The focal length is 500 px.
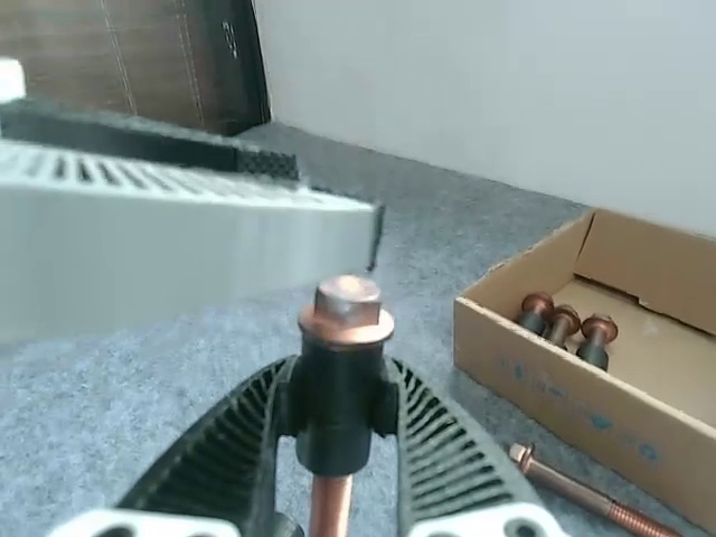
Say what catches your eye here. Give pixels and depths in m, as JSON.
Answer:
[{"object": "copper bolt", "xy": [346, 311], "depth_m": 0.101}, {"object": "black sleeve", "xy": [336, 431], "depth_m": 0.109}]

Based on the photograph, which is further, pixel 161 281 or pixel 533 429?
pixel 533 429

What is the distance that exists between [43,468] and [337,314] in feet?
0.81

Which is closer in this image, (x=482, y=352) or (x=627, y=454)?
(x=627, y=454)

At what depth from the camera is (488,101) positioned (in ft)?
1.68

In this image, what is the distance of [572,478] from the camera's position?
0.23 metres

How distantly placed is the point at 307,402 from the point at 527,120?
0.45m

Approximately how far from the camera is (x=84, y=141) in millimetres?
105

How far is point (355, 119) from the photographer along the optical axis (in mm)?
649

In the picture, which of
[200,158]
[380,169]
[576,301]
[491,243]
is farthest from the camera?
[380,169]

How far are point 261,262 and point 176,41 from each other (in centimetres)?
67.3

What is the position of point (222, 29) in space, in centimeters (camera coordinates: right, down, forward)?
(-19.9, -32.1, 67.9)

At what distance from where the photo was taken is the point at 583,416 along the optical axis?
0.788 ft

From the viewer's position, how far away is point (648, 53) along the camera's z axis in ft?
1.31

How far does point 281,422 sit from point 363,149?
1.879ft

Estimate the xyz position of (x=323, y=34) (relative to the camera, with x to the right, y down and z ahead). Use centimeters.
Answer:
(-5.8, -29.0, 62.6)

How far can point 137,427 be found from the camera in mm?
282

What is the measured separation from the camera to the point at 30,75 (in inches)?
21.63
